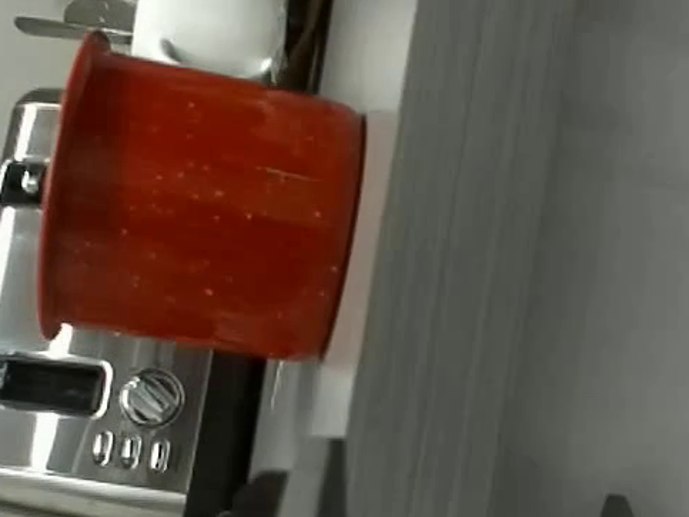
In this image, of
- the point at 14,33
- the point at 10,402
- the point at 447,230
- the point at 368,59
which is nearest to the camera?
the point at 447,230

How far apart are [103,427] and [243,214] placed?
37.5 centimetres

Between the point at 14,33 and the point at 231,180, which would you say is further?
the point at 14,33

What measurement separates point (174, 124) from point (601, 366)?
13.4 cm

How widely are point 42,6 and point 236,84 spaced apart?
670mm

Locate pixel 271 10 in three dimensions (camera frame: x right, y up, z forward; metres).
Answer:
(-0.046, 0.159, 0.701)

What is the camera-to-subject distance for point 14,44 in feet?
2.996

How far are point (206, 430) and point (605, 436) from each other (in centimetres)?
37.3

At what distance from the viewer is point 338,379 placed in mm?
269

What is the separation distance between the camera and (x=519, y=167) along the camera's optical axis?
0.826ft

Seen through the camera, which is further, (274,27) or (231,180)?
(274,27)

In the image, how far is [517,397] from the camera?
276mm

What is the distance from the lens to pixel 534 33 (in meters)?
0.256

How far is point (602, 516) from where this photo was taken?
0.273 m

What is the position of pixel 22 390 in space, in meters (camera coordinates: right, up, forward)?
(-0.188, -0.078, 0.625)

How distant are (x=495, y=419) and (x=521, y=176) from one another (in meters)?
0.059

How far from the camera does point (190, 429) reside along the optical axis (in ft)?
2.040

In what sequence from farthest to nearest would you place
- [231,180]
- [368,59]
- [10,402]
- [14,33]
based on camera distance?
[14,33]
[10,402]
[368,59]
[231,180]

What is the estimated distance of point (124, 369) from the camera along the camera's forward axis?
2.082ft

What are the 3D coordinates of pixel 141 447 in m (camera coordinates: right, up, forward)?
(-0.119, -0.112, 0.621)

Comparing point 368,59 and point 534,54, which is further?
point 368,59

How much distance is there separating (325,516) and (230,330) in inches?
6.89

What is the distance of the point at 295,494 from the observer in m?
0.135
